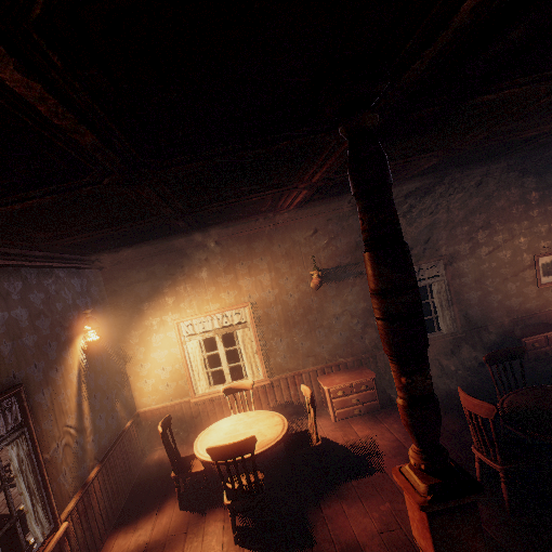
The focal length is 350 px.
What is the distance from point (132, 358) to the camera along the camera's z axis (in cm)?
657

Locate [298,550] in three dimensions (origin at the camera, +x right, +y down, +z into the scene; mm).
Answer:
(233, 2974, 3655)

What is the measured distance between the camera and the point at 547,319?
749 centimetres

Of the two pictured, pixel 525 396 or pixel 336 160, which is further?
pixel 525 396

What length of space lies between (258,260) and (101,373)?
3469 millimetres

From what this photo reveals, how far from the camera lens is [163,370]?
6.64m

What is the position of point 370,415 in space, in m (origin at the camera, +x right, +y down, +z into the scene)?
(1.70, 2.54, 6.35)

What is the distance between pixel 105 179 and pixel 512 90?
3.17 metres

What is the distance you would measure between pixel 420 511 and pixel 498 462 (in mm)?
2370

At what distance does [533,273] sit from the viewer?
7.49 metres

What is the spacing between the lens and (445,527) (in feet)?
6.27

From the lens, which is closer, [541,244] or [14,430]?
[14,430]

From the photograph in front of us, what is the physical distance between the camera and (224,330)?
6.72m

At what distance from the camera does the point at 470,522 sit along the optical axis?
193 centimetres

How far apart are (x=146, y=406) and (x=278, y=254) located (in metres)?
4.00

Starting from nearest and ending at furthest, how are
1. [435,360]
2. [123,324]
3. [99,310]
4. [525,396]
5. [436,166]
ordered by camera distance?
1. [525,396]
2. [436,166]
3. [99,310]
4. [123,324]
5. [435,360]

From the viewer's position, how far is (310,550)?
363cm

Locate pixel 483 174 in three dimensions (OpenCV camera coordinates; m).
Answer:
(4.04, -1.98, 7.29)

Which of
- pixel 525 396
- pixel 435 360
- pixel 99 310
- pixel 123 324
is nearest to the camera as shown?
pixel 525 396

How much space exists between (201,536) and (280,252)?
473 cm

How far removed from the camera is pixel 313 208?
6867 millimetres

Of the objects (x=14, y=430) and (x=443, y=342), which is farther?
(x=443, y=342)

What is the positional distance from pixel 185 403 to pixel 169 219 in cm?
398
